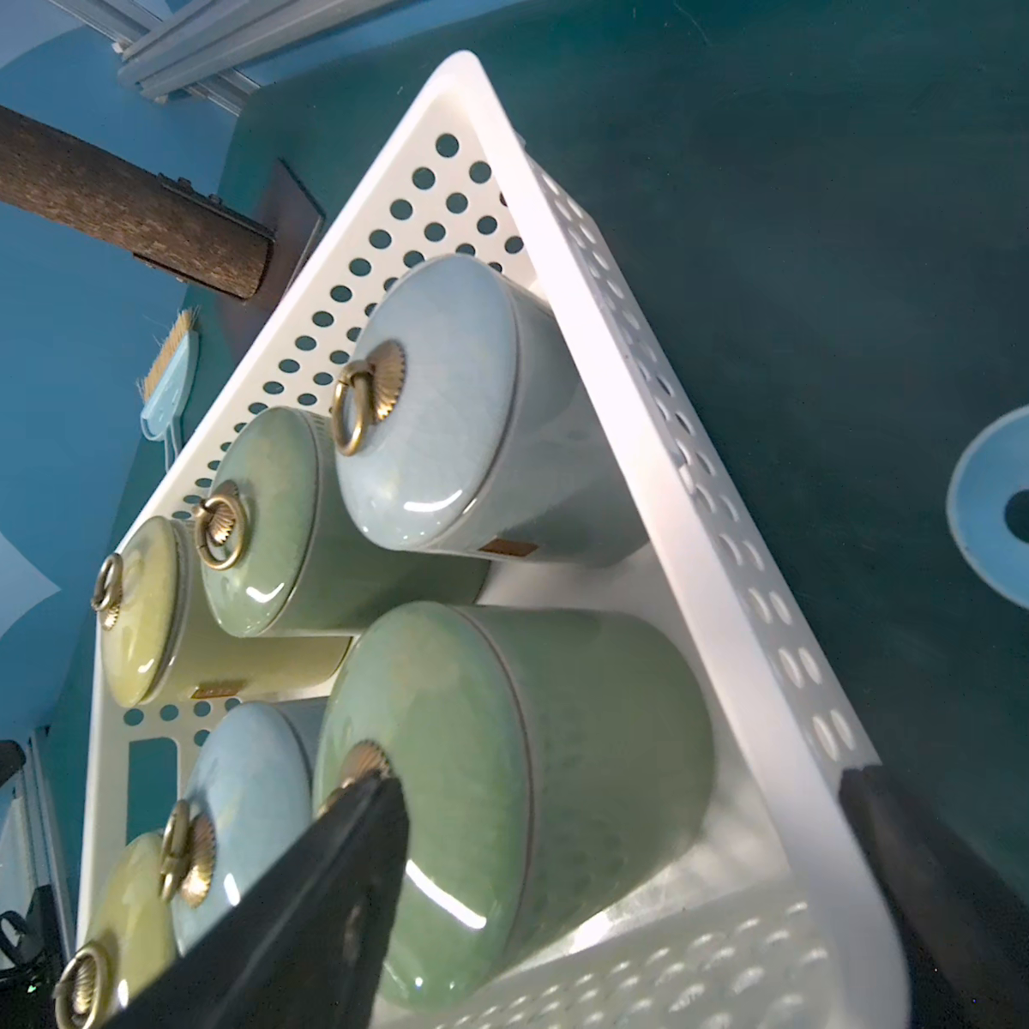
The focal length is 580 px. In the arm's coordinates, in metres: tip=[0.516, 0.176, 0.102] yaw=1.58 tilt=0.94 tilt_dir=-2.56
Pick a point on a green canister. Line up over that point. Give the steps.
Green canister: at (536, 723)
Where the gripper would land: (804, 761)
Gap right in the image ~ -0.029 m
Gap up in the image ~ 0.013 m
Image right, in the arm's axes = (cos(yaw), sin(yaw)) = (cos(1.58), sin(1.58)) = (-0.009, 1.000)
Image up, in the arm's axes = (-sin(yaw), cos(yaw)) = (-1.000, -0.009)
Move = gap right * image right + gap up * image up = -0.029 * (-0.009, 1.000) + 0.013 * (-1.000, -0.009) = (-0.013, -0.029) m
Target = tip + move = (0.516, 0.176) + (-0.013, -0.029) = (0.503, 0.147) m
Length of the move = sqrt((-0.013)**2 + (-0.029)**2) = 0.032 m
Lined up before the move (within 0.02 m)? 0.032 >= 0.02, so no
